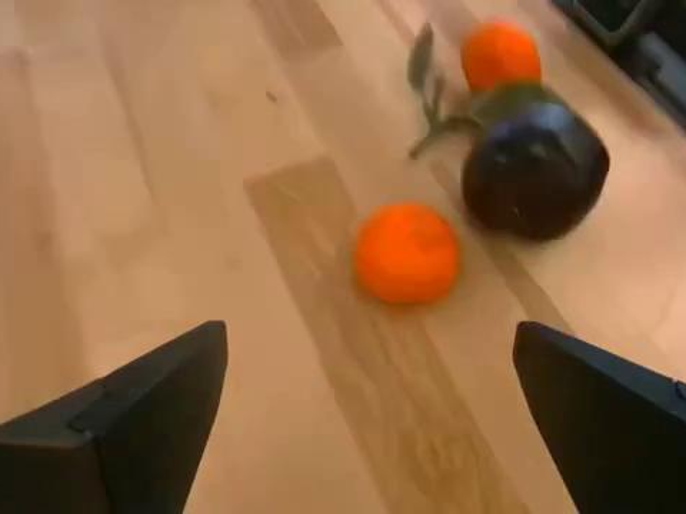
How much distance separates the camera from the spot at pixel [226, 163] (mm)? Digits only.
239
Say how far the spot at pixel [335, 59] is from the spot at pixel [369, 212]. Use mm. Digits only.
110
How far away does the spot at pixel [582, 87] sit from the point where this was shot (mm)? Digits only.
273
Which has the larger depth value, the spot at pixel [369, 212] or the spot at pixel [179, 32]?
spot at pixel [179, 32]
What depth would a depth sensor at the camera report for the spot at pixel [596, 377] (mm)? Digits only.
78
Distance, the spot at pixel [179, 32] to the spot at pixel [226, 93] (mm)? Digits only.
63
